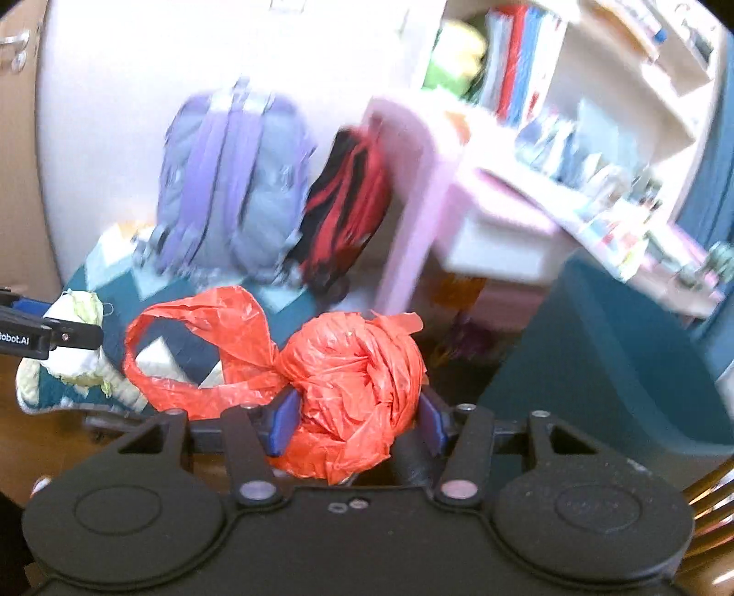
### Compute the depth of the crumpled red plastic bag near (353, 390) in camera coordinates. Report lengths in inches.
roughly 4.9 inches

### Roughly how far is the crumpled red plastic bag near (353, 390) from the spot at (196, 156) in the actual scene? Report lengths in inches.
roughly 28.0 inches

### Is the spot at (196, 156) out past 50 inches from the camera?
no

